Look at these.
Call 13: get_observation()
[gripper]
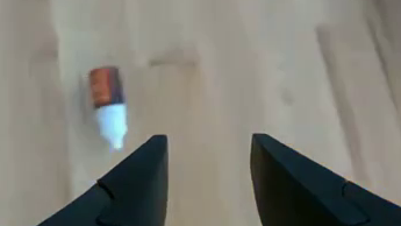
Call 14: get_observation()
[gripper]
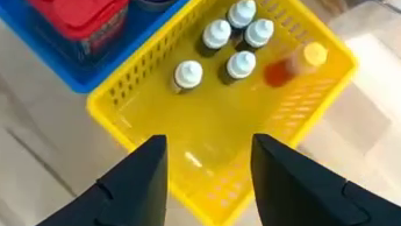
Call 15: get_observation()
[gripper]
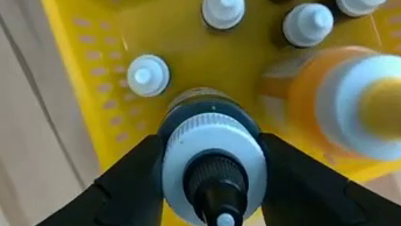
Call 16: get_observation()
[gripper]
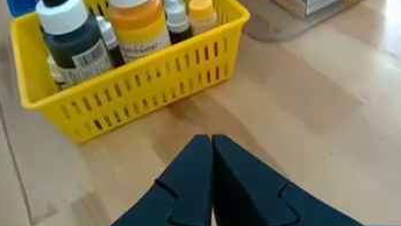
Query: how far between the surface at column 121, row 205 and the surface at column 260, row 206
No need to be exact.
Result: About 7 inches.
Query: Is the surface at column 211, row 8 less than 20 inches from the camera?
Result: yes
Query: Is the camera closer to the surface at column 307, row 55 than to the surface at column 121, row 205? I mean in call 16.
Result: no
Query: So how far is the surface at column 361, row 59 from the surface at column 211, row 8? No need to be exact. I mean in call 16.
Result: roughly 5 inches
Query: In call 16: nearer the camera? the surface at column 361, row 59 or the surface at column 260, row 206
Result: That's the surface at column 260, row 206.
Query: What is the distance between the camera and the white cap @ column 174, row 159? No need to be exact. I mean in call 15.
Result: That's 4 inches.
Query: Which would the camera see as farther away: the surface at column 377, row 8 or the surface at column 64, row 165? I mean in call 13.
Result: The surface at column 377, row 8 is the more distant one.
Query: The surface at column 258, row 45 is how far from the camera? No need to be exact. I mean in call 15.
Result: Looks like 7 inches.
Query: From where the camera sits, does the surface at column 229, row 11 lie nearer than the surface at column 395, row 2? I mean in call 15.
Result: yes
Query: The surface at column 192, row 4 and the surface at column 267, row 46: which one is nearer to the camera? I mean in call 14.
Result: The surface at column 192, row 4 sits closer.
